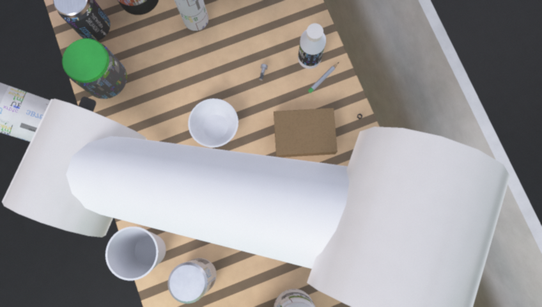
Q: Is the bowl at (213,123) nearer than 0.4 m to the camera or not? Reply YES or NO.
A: NO
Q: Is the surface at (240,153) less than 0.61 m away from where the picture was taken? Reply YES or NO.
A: YES
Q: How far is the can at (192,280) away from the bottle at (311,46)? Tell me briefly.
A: approx 0.467 m
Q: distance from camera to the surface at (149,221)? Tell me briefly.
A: I'd estimate 0.392 m.
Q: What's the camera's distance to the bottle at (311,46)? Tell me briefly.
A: Maybe 0.811 m.
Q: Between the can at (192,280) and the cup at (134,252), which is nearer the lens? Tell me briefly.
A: The can, it seems.
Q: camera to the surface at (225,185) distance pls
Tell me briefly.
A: Depth: 0.342 m.
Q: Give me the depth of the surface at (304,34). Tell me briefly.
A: Roughly 0.813 m from the viewpoint.
